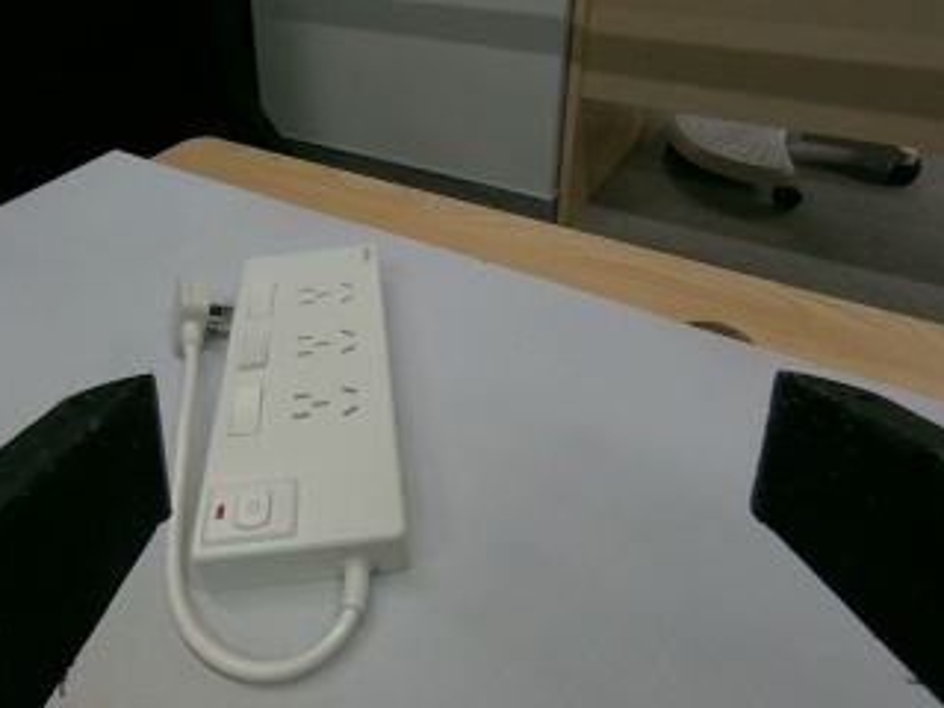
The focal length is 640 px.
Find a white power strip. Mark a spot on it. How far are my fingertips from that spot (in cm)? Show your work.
Where the fingertips would meet: pixel (453, 391), depth ≈ 11.2 cm
White power strip: pixel (302, 500), depth ≈ 26.5 cm
Forward = object depth - fingertip depth = 26.5 - 11.2 = 15.3 cm
Right of the fingertips ≈ -5.0 cm
Down from the fingertips ≈ 5.4 cm
Distance = √(forward² + right² + down²) = √(15.3² + (-5.0)² + 5.4²) = 17.0 cm
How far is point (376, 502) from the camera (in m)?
0.262
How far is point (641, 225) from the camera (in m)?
1.571
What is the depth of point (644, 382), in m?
0.336
